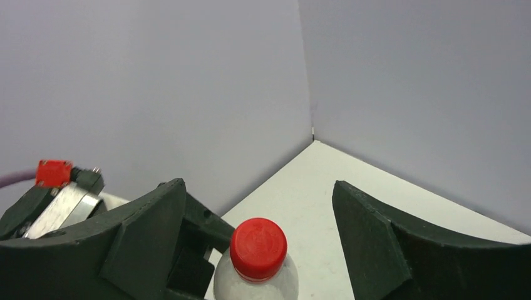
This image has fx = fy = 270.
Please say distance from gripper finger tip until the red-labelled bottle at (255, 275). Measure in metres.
0.052 m
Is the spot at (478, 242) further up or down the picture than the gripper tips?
down
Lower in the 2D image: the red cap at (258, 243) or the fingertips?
the red cap at (258, 243)
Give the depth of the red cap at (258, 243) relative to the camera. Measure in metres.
0.150 m
